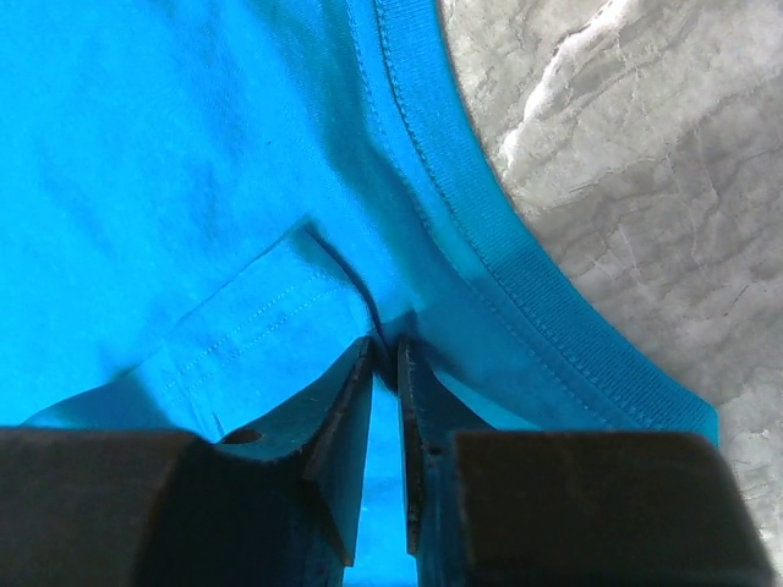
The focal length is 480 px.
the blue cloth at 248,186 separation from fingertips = 2.6 inches
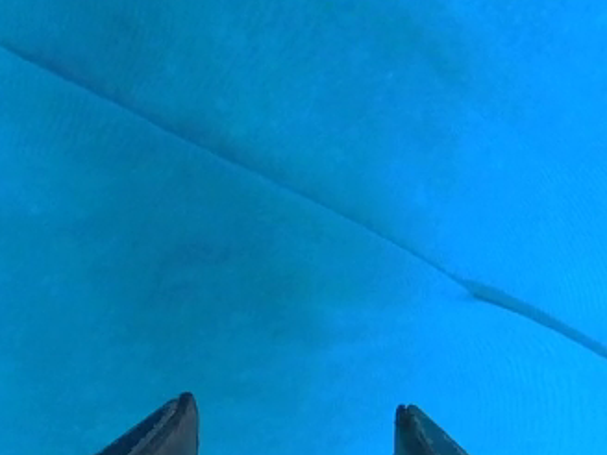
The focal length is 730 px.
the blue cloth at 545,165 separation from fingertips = 4.5 inches
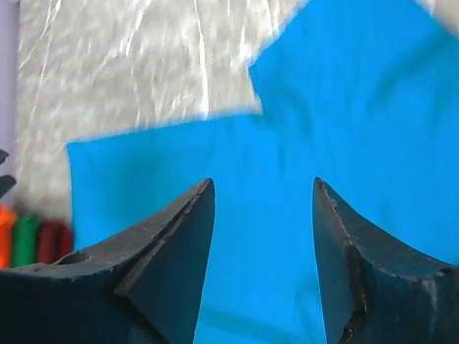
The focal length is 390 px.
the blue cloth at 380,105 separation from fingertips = 9.0 inches
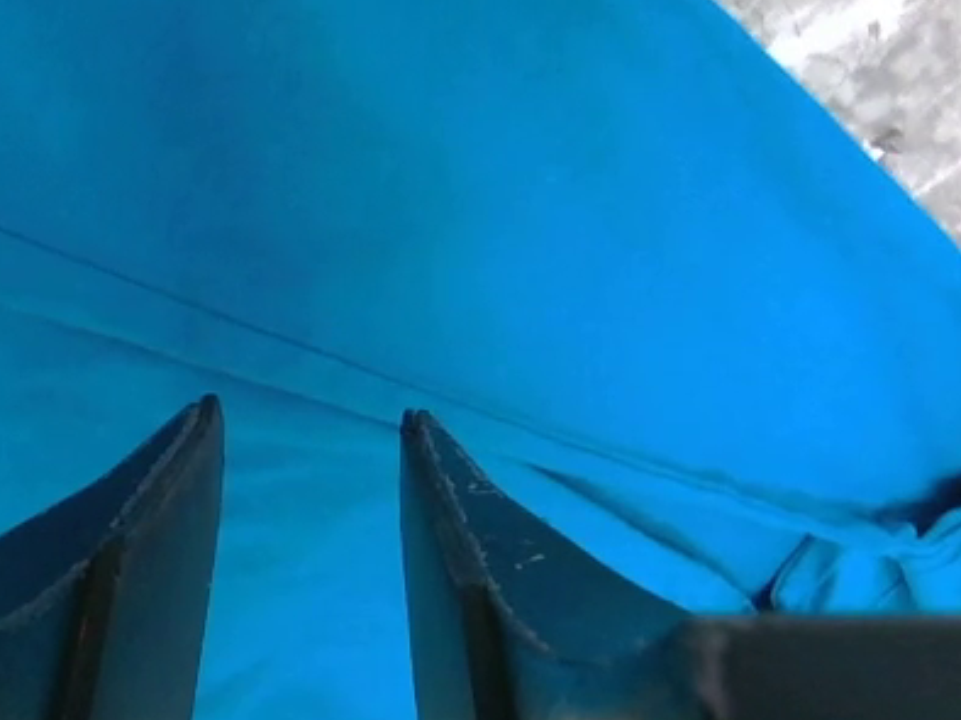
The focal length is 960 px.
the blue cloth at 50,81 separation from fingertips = 2.7 inches
